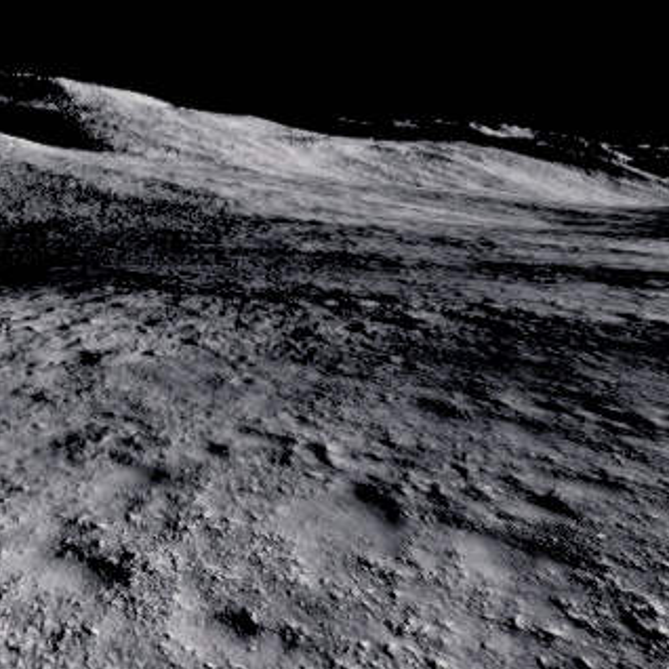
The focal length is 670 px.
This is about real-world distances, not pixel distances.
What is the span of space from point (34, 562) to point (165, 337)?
39.0 ft

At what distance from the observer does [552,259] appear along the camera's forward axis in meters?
42.6

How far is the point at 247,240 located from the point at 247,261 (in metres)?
13.7

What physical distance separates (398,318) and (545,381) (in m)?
8.18

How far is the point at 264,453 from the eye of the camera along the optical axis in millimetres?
8775

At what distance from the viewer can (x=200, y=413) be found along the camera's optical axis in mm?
10452

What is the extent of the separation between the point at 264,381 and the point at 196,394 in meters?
1.61

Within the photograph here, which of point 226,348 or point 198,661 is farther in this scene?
point 226,348

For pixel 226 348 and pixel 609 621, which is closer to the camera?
pixel 609 621

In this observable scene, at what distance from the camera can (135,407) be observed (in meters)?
10.6

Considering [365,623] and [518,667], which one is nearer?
[518,667]

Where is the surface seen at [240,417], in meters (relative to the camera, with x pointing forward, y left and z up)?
(10.35, 1.49, -1.32)

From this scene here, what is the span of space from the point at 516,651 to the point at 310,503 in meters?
2.87

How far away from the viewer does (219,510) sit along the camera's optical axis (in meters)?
6.94

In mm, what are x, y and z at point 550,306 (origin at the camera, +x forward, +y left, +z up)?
(22773, -6967, 861)

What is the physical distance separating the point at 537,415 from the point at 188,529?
6.54m

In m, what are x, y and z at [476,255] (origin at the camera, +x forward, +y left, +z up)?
(45.61, -9.17, 5.07)

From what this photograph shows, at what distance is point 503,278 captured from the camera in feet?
106

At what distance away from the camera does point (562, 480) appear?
27.3 feet

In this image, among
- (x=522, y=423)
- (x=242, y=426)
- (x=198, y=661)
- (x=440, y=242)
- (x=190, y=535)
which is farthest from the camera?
(x=440, y=242)

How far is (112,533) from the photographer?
6.22 m

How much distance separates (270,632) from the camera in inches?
193

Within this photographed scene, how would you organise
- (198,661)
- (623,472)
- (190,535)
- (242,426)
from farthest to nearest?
(242,426)
(623,472)
(190,535)
(198,661)
